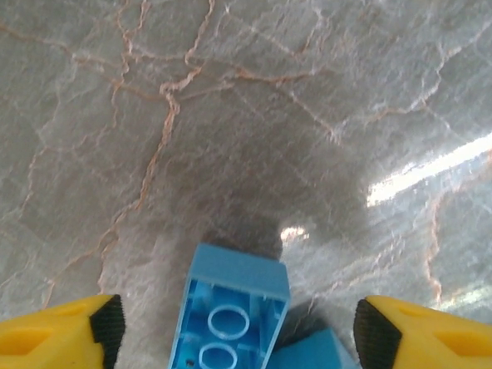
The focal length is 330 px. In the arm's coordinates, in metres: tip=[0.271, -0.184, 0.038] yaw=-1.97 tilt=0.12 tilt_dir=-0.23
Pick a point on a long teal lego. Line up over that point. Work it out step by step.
Long teal lego: pixel (231, 318)
Going straight down, the gripper lands at: (239, 298)
Offset right in the image ≈ -0.004 m
Offset up in the image ≈ -0.009 m
Image right, in the arm's axes = (cos(yaw), sin(yaw)) = (cos(-1.97), sin(-1.97)) = (-0.389, -0.921)
Image up, in the arm's axes = (-sin(yaw), cos(yaw)) = (0.921, -0.389)
Move = offset right × image right + offset up × image up = -0.004 × (-0.389, -0.921) + (-0.009) × (0.921, -0.389) = (-0.007, 0.007) m
Goal = tip + move = (0.271, -0.184) + (-0.007, 0.007) = (0.264, -0.177) m
Distance to move = √((-0.007)² + 0.007²) = 0.010 m
Lined up to begin with (within 0.02 m)? 0.010 < 0.02, so yes
